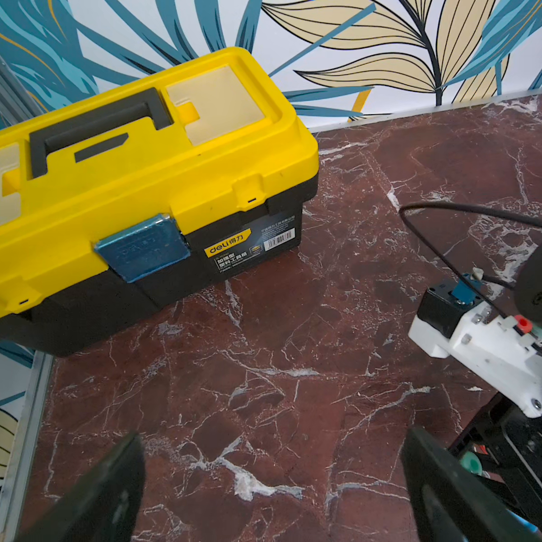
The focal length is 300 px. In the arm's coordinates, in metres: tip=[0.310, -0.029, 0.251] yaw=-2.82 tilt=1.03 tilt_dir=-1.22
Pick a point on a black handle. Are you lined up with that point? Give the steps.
Black handle: at (140, 106)
Spot straight below the gripper: (286, 461)
Gap right in the image: about -0.132 m
Gap up in the image: about 0.275 m
Image right, in the arm's axes = (cos(yaw), sin(yaw)) = (cos(-2.82), sin(-2.82)) = (-0.949, -0.316)
Image up, in the arm's axes = (-sin(yaw), cos(yaw)) = (0.316, -0.949)
Move = gap right * image right + gap up * image up = -0.132 * (-0.949, -0.316) + 0.275 * (0.316, -0.949) = (0.212, -0.219) m
New position = tip + move = (0.310, -0.029) + (0.212, -0.219) = (0.522, -0.248) m
Length of the move = sqrt(0.212^2 + (-0.219)^2) = 0.305 m
Lined up (within 0.02 m)? 0.305 >= 0.02, so no
